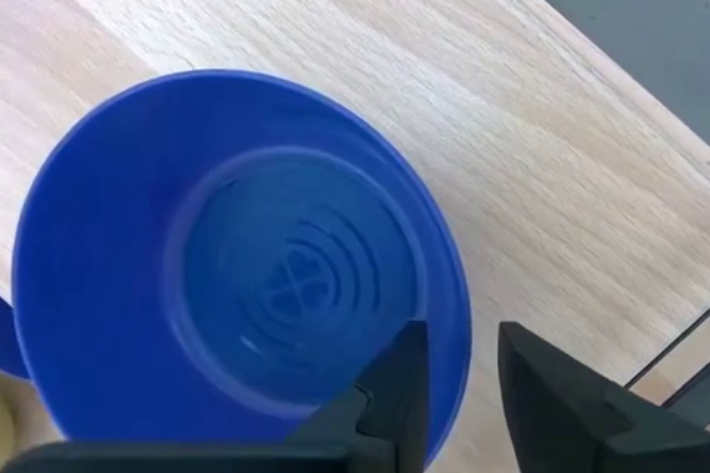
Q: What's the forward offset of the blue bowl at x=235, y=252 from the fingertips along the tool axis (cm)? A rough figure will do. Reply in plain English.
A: About 5 cm.
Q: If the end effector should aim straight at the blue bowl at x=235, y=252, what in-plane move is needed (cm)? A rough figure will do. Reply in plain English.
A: 7 cm to the left and 0 cm up should do it.
